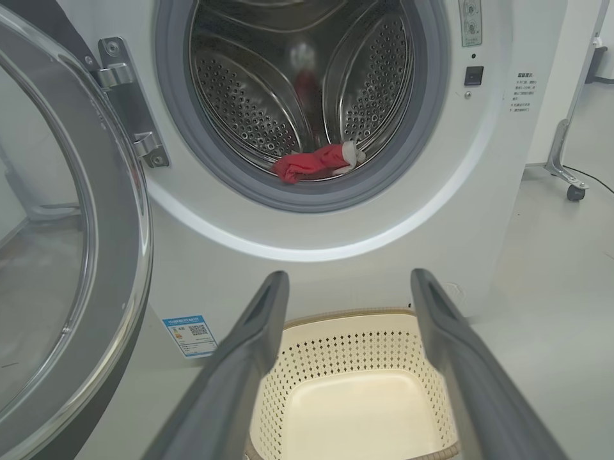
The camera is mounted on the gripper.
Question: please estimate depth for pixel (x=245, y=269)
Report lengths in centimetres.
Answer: 44

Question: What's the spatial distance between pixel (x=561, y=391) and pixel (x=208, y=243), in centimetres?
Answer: 63

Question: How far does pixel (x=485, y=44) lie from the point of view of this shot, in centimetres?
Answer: 33

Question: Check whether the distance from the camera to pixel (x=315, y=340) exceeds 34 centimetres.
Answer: yep

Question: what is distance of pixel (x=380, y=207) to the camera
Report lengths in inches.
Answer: 16

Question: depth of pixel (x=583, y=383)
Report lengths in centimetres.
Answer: 48

